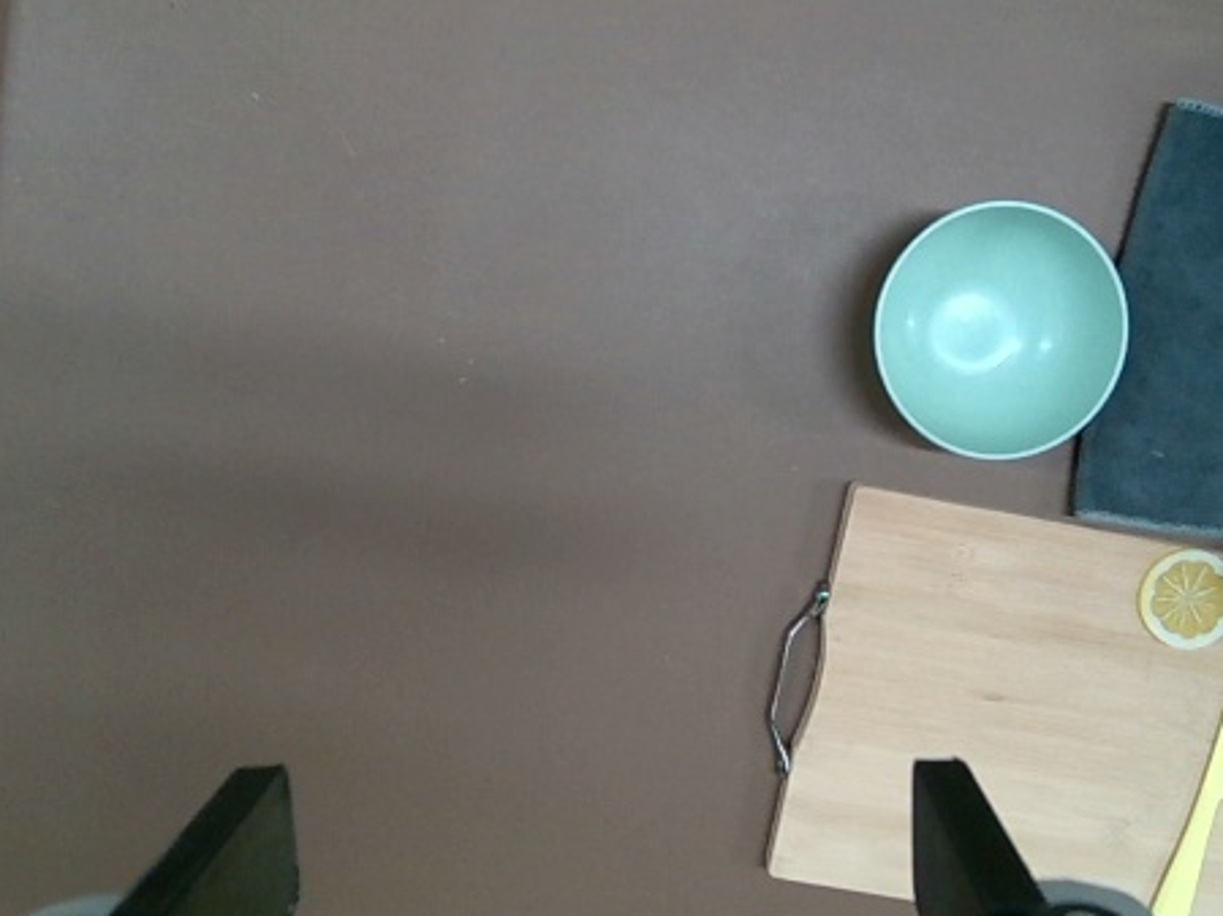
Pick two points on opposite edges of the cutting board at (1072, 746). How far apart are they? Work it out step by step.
Real span ≈ 20.9 cm
Edges: (1050, 879), (1109, 531)
Span in the image = √((1109 - 1050)² + (879 - 531)²) = 353 px
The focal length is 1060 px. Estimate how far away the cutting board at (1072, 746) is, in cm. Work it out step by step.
Depth = focal length × real span / span in the image = 1060 × 20.9 / 353 = 62.8 cm
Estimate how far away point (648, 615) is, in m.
0.598
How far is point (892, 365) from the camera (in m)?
0.557
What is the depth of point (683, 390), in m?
0.586
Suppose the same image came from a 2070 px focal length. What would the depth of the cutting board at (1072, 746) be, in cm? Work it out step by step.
Depth = focal length × real span / span in the image = 2070 × 20.9 / 353 = 122.6 cm
